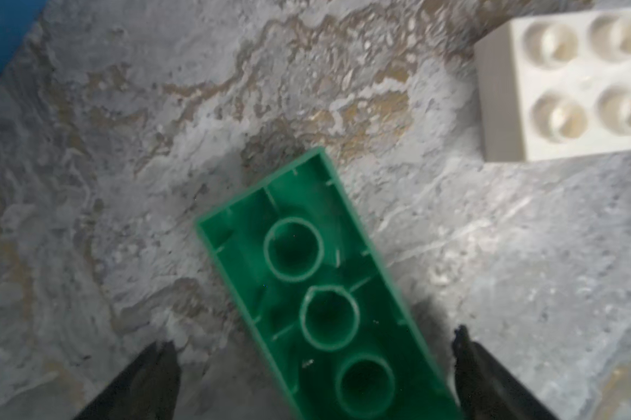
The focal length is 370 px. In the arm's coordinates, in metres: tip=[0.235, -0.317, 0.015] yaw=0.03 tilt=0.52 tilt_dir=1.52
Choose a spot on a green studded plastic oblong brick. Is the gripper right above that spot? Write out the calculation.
Green studded plastic oblong brick: pixel (336, 333)
Spot straight below the gripper: (316, 364)
Error right in the image ≈ 0.004 m
Error up in the image ≈ 0.011 m
Image right, in the arm's axes = (cos(yaw), sin(yaw)) = (cos(0.03), sin(0.03)) = (1.000, 0.030)
Image up, in the arm's axes = (-sin(yaw), cos(yaw)) = (-0.030, 1.000)
Move = error right × image right + error up × image up = 0.004 × (1.000, 0.030) + 0.011 × (-0.030, 1.000) = (0.004, 0.011) m
New position = tip + move = (0.235, -0.317) + (0.004, 0.011) = (0.239, -0.306) m
Distance to move = √(0.004² + 0.011²) = 0.012 m
Lined up (within 0.02 m)? 0.012 < 0.02, so yes
